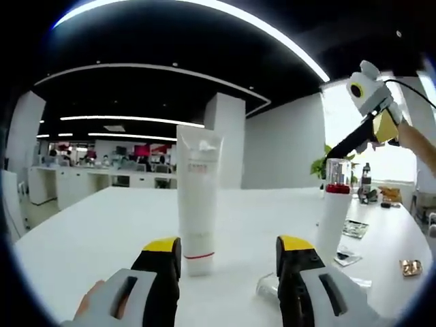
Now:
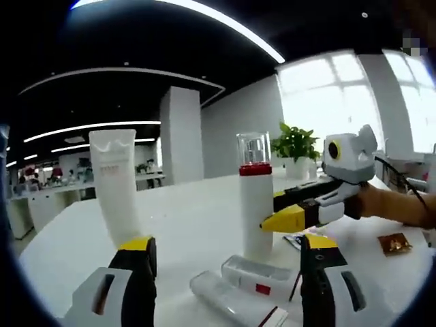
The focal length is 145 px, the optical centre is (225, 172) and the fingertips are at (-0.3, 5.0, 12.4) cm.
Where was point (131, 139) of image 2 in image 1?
[219, 143]
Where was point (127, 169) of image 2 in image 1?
[214, 170]
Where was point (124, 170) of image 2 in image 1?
[211, 171]
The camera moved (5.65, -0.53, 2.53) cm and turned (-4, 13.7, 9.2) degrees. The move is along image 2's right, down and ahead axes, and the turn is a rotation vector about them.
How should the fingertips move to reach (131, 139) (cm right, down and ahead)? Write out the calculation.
In image 1: (219, 143)
Lens distortion: too large to triangulate
Depth by eye ≈ 14.2 cm
Right of the camera ≈ -11.1 cm
Down from the camera ≈ -3.8 cm
Offset = (right, down, depth) - fingertips = (-11.1, -3.8, 14.2) - (-0.3, 5.0, 12.4) = (-10.8, -8.8, 1.8) cm
Between the fingers? no
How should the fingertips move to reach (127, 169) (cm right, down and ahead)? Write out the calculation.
In image 1: (214, 170)
Lens distortion: too large to triangulate
Depth by eye ≈ 13.7 cm
Right of the camera ≈ -11.0 cm
Down from the camera ≈ -0.3 cm
Offset = (right, down, depth) - fingertips = (-11.0, -0.3, 13.7) - (-0.3, 5.0, 12.4) = (-10.7, -5.3, 1.3) cm
Between the fingers? no
